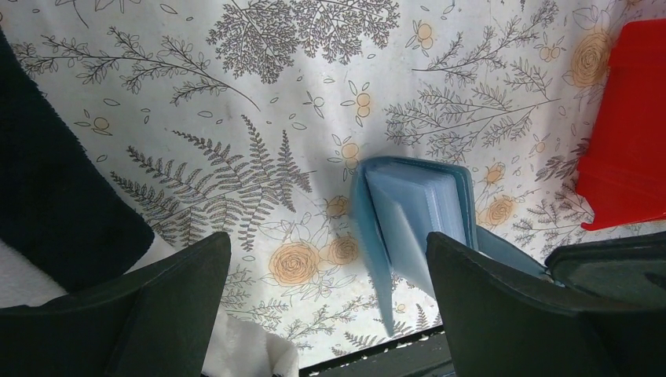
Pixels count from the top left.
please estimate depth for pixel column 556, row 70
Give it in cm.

27cm from the camera.

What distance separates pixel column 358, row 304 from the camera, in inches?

It's roughly 12in from the lens.

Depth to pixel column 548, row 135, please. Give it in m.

It's roughly 0.29m from the lens.

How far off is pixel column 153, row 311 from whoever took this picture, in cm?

Around 8cm.

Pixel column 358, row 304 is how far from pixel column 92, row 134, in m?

About 0.23m, straight-line.

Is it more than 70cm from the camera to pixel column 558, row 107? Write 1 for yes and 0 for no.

0

